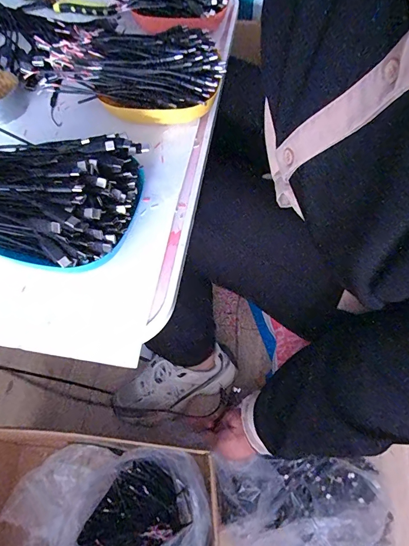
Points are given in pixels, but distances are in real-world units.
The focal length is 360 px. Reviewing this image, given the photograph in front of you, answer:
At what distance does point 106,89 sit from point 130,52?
46 mm

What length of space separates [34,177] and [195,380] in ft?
1.687

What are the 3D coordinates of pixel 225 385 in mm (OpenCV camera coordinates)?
(43, 231, 744)

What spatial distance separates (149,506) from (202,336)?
11.66 inches

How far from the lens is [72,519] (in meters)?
0.635

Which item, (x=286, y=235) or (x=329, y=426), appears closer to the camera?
(x=329, y=426)

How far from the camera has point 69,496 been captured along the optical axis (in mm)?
654

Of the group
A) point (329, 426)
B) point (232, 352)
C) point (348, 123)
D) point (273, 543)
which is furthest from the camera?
point (232, 352)

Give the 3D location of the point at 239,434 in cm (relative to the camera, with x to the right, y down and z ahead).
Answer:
(5.2, 24.1, 54.0)

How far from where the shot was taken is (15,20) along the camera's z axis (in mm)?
500

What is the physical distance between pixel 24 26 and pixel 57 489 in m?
0.755

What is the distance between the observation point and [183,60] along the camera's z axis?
363 mm

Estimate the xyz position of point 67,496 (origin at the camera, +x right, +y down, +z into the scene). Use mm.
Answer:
(-246, 401, 653)

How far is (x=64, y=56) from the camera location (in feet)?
1.258

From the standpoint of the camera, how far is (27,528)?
60.7 centimetres

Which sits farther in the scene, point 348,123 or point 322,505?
point 322,505

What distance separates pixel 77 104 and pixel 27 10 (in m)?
0.276

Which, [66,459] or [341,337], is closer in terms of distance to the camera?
[341,337]

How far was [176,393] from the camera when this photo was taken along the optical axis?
689 millimetres

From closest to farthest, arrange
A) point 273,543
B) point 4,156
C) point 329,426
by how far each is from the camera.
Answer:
point 4,156, point 329,426, point 273,543

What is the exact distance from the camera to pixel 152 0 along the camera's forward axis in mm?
459

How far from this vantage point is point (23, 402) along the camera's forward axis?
804mm

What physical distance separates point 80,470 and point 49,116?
2.029 feet
